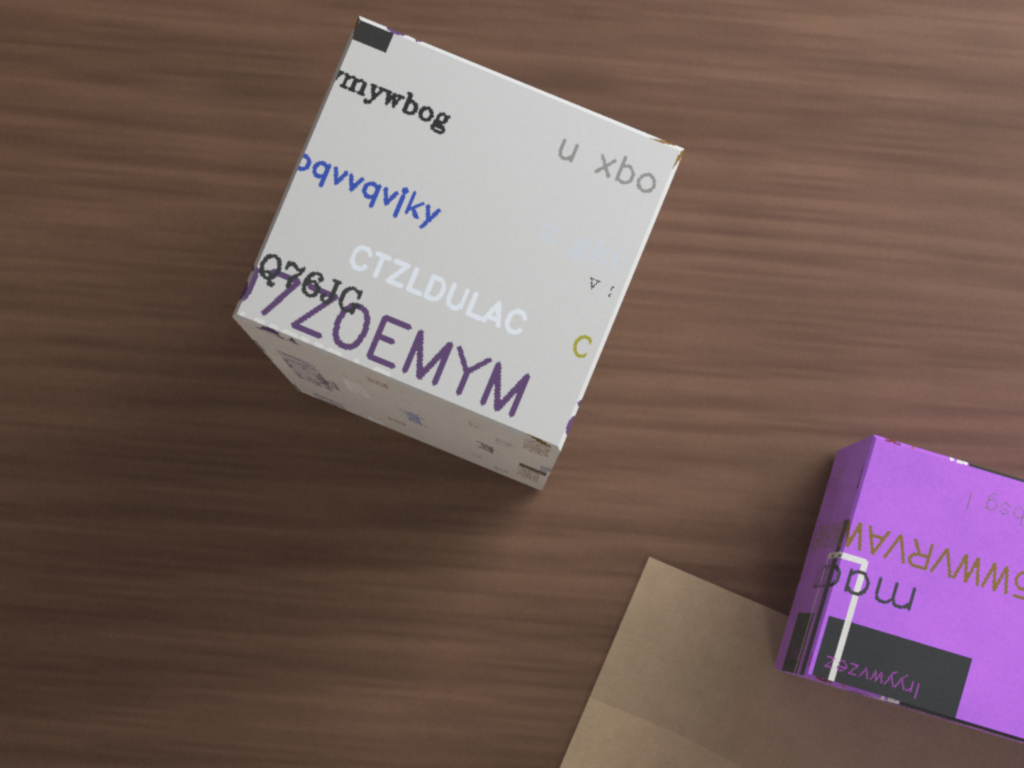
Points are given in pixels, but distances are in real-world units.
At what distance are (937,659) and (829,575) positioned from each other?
0.034 metres

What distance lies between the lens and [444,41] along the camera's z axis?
80.7cm

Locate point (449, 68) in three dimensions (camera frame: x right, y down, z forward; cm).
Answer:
(-1.3, -6.5, 59.5)

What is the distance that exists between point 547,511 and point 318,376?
0.433 ft

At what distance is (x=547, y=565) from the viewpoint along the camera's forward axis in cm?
79.6

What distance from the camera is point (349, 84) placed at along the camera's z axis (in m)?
0.594

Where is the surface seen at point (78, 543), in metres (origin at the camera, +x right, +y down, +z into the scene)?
(-0.120, 0.044, 0.796)

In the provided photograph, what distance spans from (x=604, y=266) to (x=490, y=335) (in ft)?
0.090

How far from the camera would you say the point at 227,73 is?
2.644 feet

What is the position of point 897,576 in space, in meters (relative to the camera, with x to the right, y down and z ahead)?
(0.096, 0.048, 0.719)

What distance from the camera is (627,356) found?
0.801 metres

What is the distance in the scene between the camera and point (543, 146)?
0.593 meters

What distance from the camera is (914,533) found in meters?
0.719

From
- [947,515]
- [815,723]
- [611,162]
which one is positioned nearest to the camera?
[611,162]

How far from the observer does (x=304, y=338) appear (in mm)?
590

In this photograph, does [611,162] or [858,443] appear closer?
[611,162]

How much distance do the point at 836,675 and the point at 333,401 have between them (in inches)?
6.21

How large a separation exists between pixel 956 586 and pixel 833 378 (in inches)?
3.92

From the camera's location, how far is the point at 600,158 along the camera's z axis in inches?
23.36

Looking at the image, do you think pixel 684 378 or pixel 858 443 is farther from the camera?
pixel 684 378

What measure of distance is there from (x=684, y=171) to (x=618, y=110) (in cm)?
2.5

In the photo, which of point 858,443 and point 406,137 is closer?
point 406,137

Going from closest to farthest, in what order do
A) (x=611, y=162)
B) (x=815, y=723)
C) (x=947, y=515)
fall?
(x=611, y=162) → (x=947, y=515) → (x=815, y=723)
